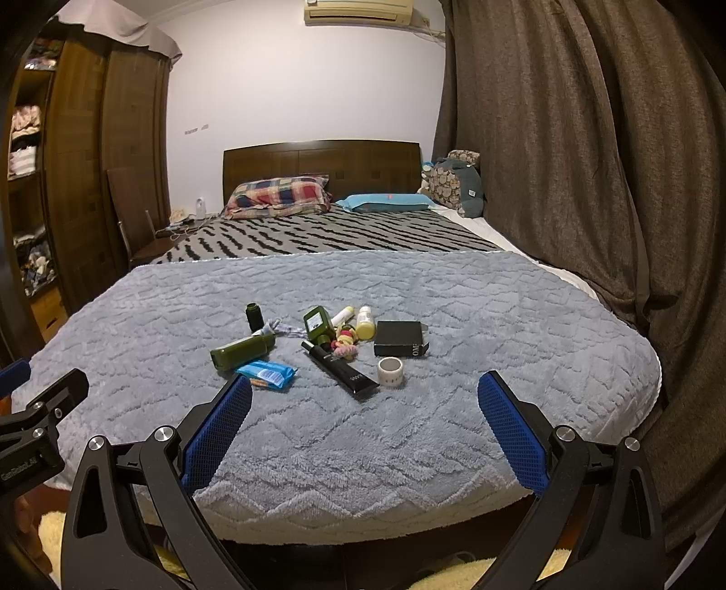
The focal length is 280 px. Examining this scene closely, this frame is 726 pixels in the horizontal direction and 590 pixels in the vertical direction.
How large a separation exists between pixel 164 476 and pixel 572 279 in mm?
1063

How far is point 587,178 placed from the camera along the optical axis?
70.2 centimetres

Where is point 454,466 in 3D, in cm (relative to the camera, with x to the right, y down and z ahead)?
(10.3, 18.7, 25.9)

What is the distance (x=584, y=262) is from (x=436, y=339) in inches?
31.39

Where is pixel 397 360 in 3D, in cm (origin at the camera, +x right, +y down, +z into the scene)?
(4.6, 8.0, 35.8)

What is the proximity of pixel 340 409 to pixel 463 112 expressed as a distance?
6.818ft

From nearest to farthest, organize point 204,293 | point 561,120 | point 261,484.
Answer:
point 261,484 → point 204,293 → point 561,120

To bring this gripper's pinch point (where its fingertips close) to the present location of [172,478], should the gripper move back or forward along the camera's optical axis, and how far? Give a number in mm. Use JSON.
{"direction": "back", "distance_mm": 81}

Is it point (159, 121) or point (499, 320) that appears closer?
point (499, 320)

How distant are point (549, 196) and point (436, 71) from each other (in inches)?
61.95

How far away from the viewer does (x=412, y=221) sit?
1.442 metres

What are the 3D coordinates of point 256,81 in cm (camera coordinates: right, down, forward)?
(-80.8, -165.3, 153.6)

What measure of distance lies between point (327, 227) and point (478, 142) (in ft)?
3.774

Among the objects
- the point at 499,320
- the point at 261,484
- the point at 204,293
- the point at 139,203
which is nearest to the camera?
the point at 261,484

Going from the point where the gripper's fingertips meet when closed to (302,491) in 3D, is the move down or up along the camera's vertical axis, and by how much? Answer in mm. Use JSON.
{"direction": "down", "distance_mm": 167}

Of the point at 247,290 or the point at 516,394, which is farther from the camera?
the point at 247,290

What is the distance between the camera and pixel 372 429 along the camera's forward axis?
29.2 centimetres

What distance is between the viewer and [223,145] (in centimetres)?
170.8

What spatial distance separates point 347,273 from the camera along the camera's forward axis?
2.321ft

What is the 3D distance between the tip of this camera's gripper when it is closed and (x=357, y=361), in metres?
0.276

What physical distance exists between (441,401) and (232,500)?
11.03 inches

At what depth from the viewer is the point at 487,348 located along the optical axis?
1.388ft

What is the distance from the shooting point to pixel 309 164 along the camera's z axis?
1.833 meters

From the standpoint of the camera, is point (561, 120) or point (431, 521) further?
point (561, 120)

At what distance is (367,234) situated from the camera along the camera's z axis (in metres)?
1.131

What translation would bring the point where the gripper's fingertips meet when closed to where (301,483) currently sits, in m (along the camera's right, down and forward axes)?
(-0.065, 0.158, 0.114)

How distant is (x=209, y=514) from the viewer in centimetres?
22.6
